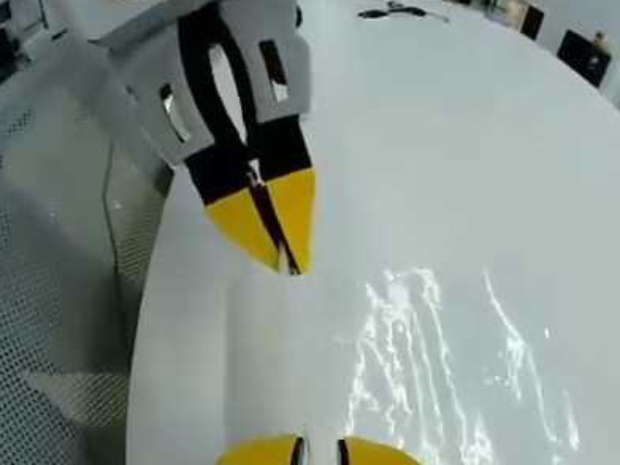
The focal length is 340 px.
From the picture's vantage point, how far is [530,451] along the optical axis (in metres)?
0.142

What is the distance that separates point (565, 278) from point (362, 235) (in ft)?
0.630

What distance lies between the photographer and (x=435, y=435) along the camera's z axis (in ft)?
0.504

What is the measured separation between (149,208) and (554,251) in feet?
1.183

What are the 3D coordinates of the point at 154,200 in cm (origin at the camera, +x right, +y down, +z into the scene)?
(-13.1, -3.0, 26.1)

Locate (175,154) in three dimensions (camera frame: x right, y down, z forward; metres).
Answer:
(-0.058, -0.035, 0.133)

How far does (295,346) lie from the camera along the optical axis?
0.186 m

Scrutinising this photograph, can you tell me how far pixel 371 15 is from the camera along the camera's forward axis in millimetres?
703

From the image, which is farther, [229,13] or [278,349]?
[278,349]

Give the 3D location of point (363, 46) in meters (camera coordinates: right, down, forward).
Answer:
(0.093, -0.337, 0.528)

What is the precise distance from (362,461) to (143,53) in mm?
165

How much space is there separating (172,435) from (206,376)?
0.133 ft

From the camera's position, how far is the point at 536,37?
2124 millimetres

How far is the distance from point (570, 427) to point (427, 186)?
23.3cm

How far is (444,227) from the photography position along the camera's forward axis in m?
0.255

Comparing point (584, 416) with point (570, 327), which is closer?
point (584, 416)

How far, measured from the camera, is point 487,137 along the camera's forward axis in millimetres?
362

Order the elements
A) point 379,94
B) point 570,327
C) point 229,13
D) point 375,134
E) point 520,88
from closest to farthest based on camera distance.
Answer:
point 229,13 < point 570,327 < point 375,134 < point 379,94 < point 520,88

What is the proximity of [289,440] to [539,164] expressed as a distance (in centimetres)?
42.0

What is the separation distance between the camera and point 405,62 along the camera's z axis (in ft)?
1.628

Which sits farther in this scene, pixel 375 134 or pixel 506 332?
pixel 375 134

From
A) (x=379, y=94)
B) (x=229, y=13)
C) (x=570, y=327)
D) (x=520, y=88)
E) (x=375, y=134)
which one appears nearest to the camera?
(x=229, y=13)

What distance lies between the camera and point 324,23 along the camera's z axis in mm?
631
